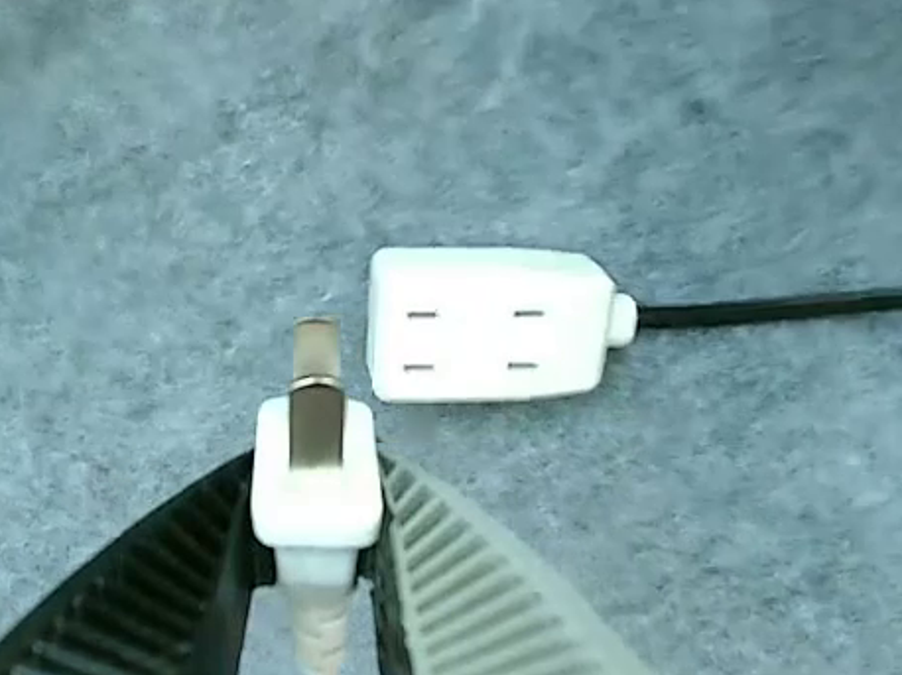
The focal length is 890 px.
Which way the white outlet block near x=489, y=325 moves to reach the white two-prong plug, left or right in the image: left.
Against the white outlet block near x=489, y=325, in depth from the camera, the white two-prong plug is closer.
In image terms, the vertical direction the white outlet block near x=489, y=325 must move to reach the white two-prong plug is down.
